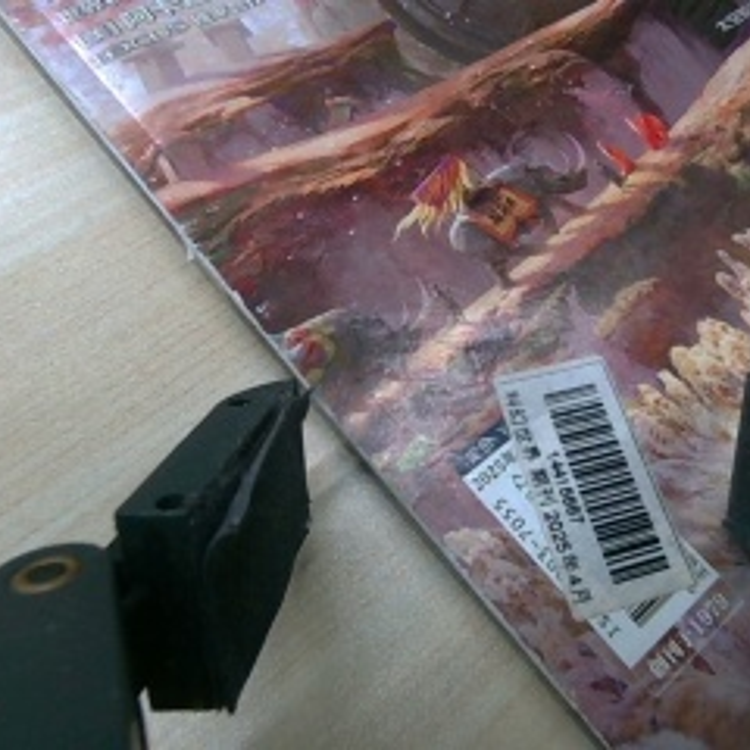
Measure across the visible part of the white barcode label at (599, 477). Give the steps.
Real size ≈ 3.9 cm
Edges: (559, 366), (645, 600)
Apparent size = √((645 - 559)² + (600 - 366)²) = 249 px
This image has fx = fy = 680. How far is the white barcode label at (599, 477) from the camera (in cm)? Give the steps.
Depth = focal length × real size / apparent size = 680 × 3.9 / 249 = 10.7 cm
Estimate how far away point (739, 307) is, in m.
0.123
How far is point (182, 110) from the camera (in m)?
0.138
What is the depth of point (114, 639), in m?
0.052
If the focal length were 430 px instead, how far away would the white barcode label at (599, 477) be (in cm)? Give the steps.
Depth = focal length × real size / apparent size = 430 × 3.9 / 249 = 6.7 cm
